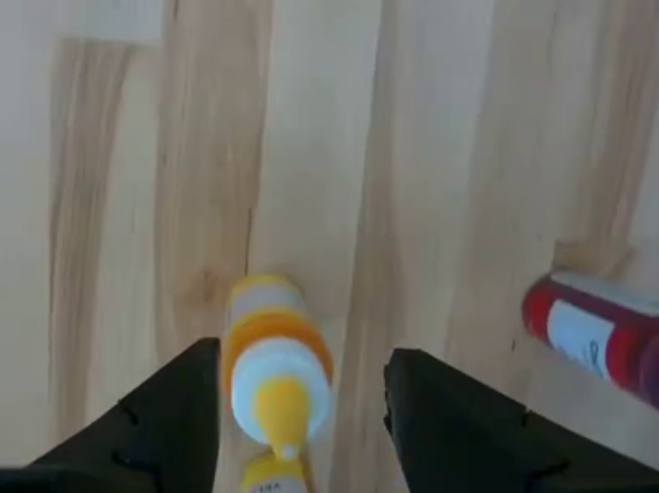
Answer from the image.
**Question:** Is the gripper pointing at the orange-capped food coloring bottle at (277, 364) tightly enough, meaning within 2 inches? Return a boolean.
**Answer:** true

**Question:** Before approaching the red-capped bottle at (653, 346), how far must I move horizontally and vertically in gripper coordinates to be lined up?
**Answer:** 11.4 centimetres right and 2.4 centimetres down

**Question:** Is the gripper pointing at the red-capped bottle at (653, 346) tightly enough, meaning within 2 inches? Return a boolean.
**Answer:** false

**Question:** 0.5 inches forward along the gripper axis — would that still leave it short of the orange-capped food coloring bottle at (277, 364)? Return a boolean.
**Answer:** true

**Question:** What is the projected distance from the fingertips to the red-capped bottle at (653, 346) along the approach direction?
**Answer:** 5.3 centimetres

